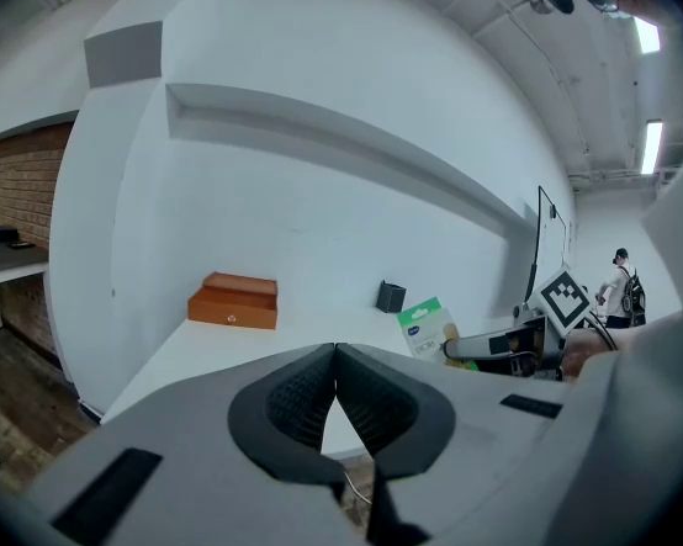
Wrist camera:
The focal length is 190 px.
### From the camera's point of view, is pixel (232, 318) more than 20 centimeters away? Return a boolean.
true

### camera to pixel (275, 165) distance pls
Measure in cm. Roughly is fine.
Close to 69 centimeters.

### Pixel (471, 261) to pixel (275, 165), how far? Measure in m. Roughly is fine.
Straight line: 1.37 meters.

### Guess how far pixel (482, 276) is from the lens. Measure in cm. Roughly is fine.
126 centimeters from the camera.

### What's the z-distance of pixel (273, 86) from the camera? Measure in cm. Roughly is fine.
47 centimeters from the camera.

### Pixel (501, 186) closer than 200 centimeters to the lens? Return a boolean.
true

